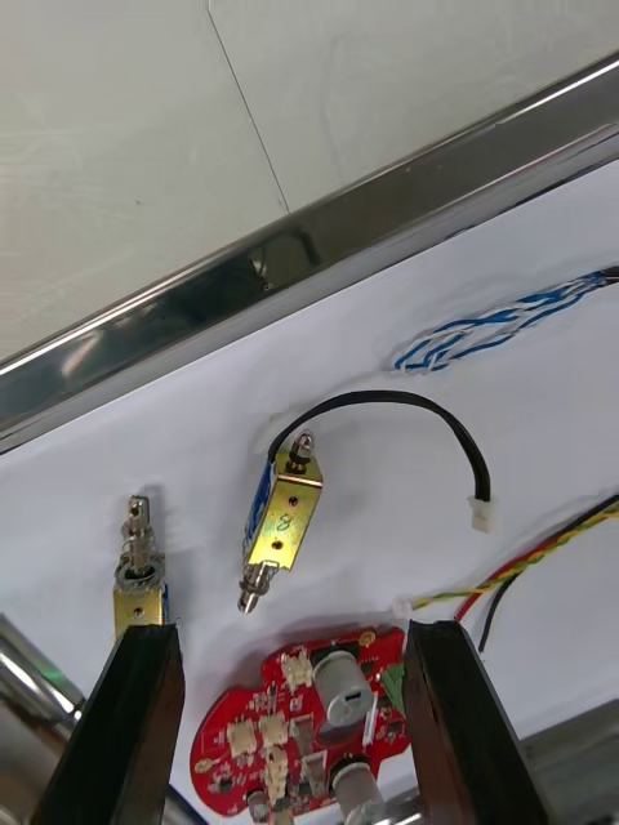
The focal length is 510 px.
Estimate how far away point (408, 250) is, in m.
0.13
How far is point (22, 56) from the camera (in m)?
0.10
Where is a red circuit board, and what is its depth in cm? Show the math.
Pixel: (222, 780)
Edges: (191, 752), (393, 708)
Size in pixels = √((393 − 191)² + (752 − 708)²) = 207 px
Real size ≈ 7.5 cm
Depth = focal length × real size ÷ size in pixels = 510 × 7.5 ÷ 207 = 18.5 cm
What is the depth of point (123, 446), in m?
0.14
